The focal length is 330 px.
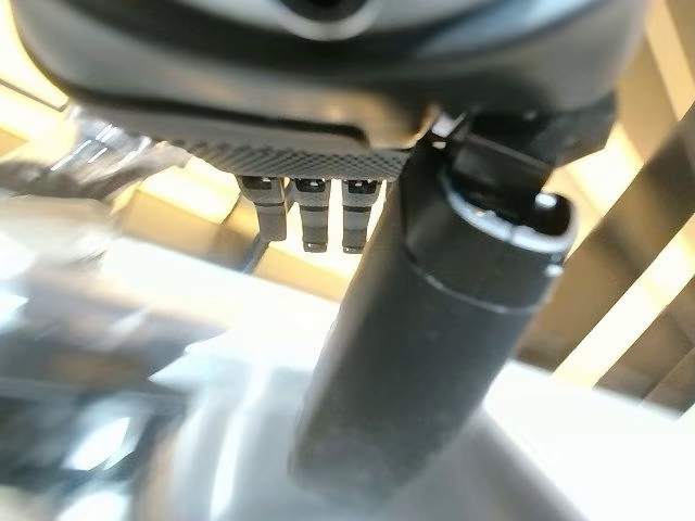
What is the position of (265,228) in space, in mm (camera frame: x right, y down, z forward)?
(-44, -21, 148)

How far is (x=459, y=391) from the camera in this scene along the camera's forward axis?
63mm

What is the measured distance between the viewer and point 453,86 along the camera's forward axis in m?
0.044

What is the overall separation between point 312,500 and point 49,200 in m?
0.160

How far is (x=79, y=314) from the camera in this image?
0.179 m

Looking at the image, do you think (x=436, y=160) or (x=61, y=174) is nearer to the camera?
(x=436, y=160)

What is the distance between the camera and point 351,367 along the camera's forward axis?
6.8 centimetres

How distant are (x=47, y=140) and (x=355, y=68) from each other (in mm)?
169

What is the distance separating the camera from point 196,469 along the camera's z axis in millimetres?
183

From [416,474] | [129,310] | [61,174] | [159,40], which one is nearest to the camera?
[159,40]

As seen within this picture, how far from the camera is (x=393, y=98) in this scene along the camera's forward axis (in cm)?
4.6

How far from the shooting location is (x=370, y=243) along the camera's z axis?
65 mm

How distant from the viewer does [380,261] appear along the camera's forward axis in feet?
0.197

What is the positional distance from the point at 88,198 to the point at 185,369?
0.106m

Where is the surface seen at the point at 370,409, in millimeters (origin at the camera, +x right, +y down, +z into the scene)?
(2, 28, 69)

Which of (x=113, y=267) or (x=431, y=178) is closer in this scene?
(x=431, y=178)

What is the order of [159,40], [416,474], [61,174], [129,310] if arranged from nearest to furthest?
[159,40] < [416,474] < [61,174] < [129,310]

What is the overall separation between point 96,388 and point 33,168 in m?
0.106

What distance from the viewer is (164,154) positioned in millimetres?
151

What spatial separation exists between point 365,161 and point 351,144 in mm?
11

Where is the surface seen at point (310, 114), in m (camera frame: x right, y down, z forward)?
(-0.008, -0.024, 0.050)

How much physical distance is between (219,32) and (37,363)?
19.3 centimetres

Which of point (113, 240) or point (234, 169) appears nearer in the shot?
point (234, 169)
